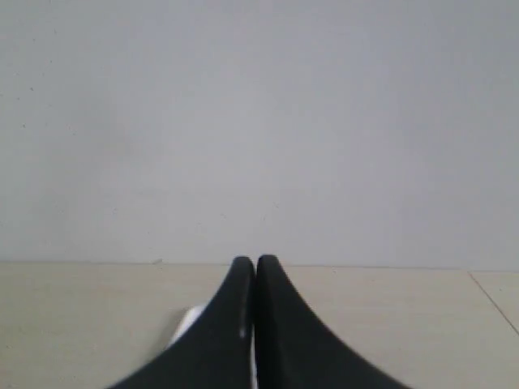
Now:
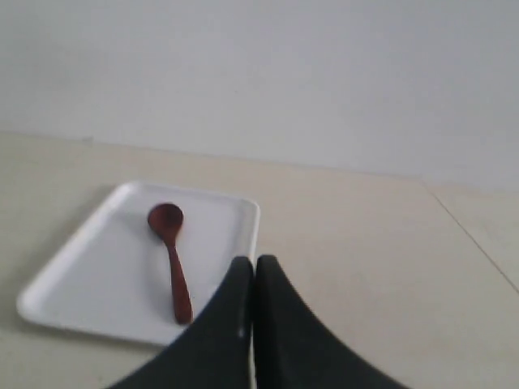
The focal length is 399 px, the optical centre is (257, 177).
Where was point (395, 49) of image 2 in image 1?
[414, 165]
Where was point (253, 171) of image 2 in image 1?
[302, 282]
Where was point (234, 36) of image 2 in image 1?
[272, 172]
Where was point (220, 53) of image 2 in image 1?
[262, 186]
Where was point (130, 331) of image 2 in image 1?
out of view
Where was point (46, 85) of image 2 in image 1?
[125, 228]
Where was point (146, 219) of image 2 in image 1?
hidden
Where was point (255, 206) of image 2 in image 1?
hidden
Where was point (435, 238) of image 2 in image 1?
[482, 342]
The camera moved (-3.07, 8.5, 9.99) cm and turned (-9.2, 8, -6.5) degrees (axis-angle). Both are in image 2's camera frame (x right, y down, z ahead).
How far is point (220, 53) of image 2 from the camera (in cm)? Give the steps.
Match in image 1: (262, 186)
Lens distortion: small
Corrected for the turn = (262, 186) rotated by (9.2, -8, 6.5) degrees = (208, 119)
Shift in y = 119 − 53 = 66 px
Pixels from centre = 119 − 177 = -58 px
Depth = (focal length × move down − pixels from centre × move ahead) / shift = (399 × 8.5 − (-58) × 9.99) / 66 = (3391.5 − (-579.42)) / 66 = 3970.92 / 66 = 60.2 cm
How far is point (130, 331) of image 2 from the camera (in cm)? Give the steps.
Match in image 1: out of view, so can't triangulate
Estimated depth ≈ 34.3 cm
